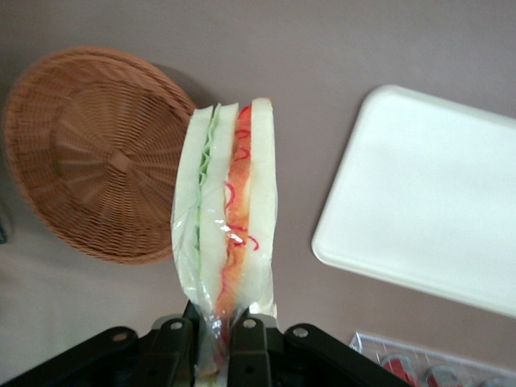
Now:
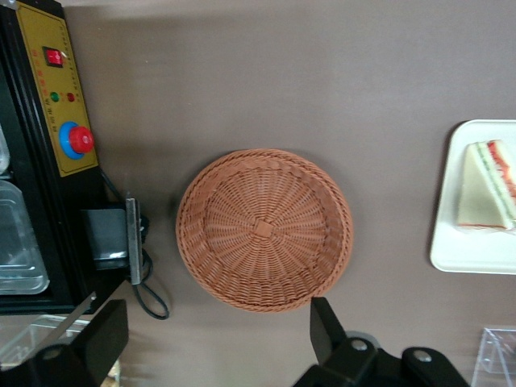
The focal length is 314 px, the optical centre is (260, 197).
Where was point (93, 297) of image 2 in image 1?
out of view
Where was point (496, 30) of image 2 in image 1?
out of view
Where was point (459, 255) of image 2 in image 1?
[345, 247]
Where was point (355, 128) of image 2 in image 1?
[251, 60]
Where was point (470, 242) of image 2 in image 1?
[360, 235]
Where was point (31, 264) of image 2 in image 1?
out of view
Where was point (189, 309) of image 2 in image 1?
[34, 238]
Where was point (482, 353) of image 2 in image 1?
hidden
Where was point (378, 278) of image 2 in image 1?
hidden
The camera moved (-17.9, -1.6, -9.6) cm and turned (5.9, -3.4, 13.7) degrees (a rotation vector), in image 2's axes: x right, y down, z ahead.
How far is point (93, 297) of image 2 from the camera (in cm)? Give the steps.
Match in image 1: out of view, so can't triangulate
Depth by eye ≈ 50.7 cm
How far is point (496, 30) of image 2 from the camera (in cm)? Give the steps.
Match in image 1: out of view, so can't triangulate
Depth by eye ≈ 45.6 cm
